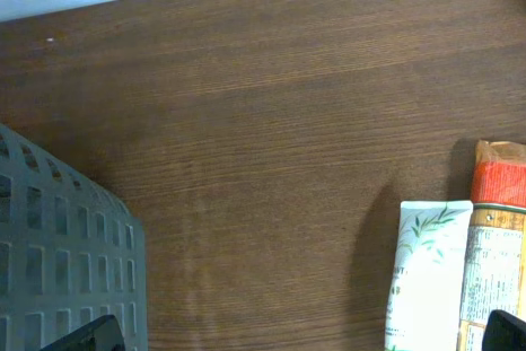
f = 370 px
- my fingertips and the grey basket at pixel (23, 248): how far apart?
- 7.3in
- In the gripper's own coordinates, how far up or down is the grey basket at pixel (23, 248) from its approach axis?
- 1.4in down
